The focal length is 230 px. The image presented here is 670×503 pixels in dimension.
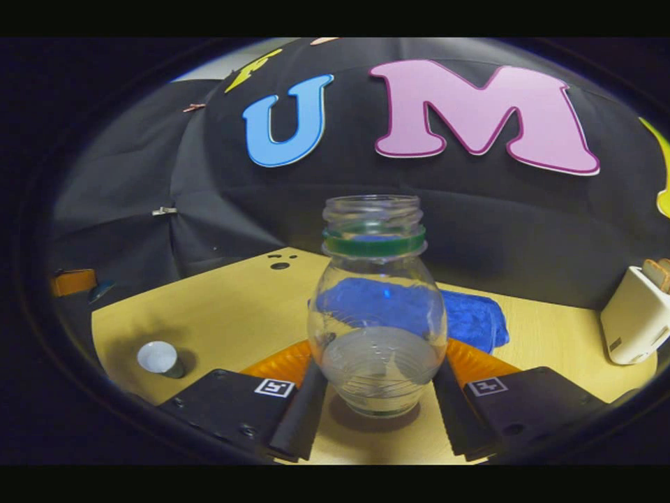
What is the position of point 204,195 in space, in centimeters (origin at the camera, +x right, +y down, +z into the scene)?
(-55.2, -27.2, 82.6)

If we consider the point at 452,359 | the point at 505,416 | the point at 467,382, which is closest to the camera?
the point at 505,416

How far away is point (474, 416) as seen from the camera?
0.158 feet

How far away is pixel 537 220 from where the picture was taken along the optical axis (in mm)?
320

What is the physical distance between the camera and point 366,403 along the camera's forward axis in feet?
0.297

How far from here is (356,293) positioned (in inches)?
3.28

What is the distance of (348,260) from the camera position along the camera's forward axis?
0.083m

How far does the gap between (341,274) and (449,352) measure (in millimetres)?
77

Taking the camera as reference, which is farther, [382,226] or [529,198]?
[529,198]

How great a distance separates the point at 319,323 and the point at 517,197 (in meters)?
0.459

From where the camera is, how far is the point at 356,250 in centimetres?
7.8

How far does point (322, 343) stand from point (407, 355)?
0.036 m

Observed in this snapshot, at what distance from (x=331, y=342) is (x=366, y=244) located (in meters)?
0.048

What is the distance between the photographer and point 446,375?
82mm

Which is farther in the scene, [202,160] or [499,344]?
[202,160]

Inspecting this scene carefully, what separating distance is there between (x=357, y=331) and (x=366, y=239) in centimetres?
4.0

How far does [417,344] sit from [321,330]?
0.040 m

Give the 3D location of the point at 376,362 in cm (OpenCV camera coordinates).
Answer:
(1.5, 5.0, 8.1)

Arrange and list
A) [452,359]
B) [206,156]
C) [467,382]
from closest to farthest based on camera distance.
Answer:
[467,382], [452,359], [206,156]

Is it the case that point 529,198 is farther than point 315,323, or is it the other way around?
point 529,198

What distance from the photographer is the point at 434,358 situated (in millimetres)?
83

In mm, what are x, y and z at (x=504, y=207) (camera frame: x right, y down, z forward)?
(329, -110, 359)

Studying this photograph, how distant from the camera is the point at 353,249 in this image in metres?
0.079
